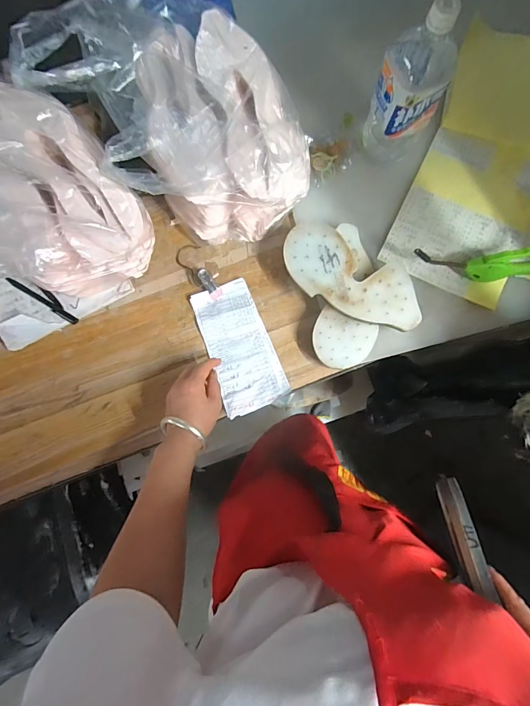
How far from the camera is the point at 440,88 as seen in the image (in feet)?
1.504

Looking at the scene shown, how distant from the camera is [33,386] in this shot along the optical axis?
570 mm

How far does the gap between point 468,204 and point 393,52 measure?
9.58 inches

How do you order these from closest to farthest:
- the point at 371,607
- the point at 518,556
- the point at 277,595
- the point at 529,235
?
the point at 371,607 < the point at 277,595 < the point at 529,235 < the point at 518,556

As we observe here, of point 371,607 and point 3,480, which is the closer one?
point 371,607

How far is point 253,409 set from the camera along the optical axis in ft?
1.823

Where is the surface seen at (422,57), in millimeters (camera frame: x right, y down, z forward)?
(201, -378, 473)

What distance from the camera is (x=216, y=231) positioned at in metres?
0.582

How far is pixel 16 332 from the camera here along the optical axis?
55.6 cm

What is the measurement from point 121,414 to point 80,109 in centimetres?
52.1

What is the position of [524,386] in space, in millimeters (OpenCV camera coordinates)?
(359, 47, 510)

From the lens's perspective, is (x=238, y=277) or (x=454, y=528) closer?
(x=454, y=528)

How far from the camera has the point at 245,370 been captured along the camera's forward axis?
57.0cm

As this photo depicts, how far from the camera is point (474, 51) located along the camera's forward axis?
60.4 centimetres

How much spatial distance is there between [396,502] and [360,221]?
3.805ft

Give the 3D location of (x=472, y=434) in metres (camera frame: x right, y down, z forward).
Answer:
(0.709, 0.279, 1.259)

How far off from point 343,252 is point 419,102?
0.203m

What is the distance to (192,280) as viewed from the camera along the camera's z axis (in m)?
0.594

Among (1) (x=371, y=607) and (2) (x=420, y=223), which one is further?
(2) (x=420, y=223)

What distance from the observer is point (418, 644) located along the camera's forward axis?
192 mm

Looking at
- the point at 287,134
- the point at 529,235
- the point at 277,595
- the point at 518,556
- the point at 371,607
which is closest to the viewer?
the point at 371,607

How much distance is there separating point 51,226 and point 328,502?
0.488 metres

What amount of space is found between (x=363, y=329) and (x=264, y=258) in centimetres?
19.7
